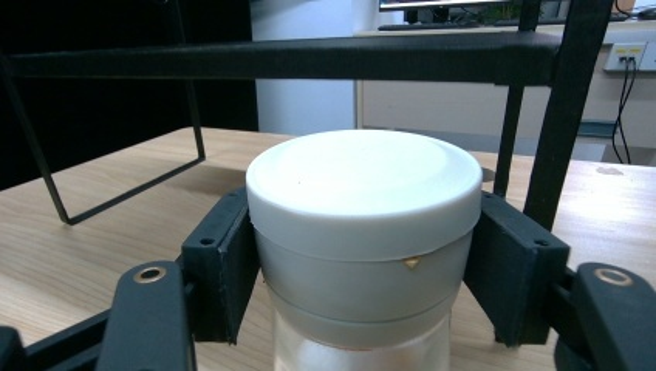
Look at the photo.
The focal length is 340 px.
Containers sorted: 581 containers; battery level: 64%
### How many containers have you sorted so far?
I have sorted 581 containers so far.

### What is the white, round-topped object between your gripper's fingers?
It is a container with a white lid.

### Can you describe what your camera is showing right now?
My black gripper is around a white-lidded container at a light wooden table, with a black metal frame behind it and a desk in the background.

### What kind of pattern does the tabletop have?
The tabletop has a light wood-grain pattern.

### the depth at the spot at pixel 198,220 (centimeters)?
The range from the camera to the spot at pixel 198,220 is 36.5 cm.

